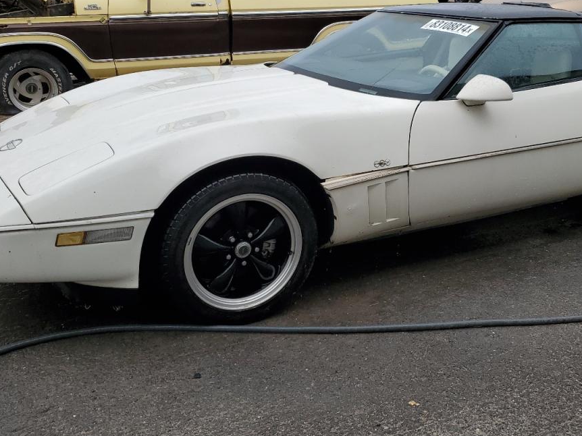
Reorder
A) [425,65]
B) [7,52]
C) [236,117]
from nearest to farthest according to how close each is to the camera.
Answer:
[236,117] → [425,65] → [7,52]

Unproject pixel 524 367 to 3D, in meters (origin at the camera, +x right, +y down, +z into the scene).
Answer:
(0.98, 0.63, 3.03)

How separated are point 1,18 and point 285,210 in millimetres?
5844

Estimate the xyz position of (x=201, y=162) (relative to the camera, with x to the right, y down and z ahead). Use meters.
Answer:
(-0.38, -0.24, 3.11)

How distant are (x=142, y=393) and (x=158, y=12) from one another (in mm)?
5982

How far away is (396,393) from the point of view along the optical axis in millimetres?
2849

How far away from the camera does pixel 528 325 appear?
11.0ft

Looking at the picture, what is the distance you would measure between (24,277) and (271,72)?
191cm

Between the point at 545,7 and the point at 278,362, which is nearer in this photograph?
the point at 278,362

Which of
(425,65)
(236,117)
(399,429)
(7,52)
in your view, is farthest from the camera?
(7,52)

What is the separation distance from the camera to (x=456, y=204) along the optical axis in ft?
12.4

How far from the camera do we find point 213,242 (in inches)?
128

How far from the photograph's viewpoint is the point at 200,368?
3.03 metres

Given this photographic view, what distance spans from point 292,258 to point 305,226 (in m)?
0.17

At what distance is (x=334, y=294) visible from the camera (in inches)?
146

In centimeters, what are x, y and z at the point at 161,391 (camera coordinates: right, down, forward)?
(-50, 67, 288)

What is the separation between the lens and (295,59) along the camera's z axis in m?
4.47

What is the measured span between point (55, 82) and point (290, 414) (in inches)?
245

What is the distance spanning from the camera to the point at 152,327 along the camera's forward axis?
10.7 feet

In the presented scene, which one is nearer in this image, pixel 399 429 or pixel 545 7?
pixel 399 429

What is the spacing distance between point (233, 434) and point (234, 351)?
0.56m

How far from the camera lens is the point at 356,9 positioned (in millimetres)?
8576
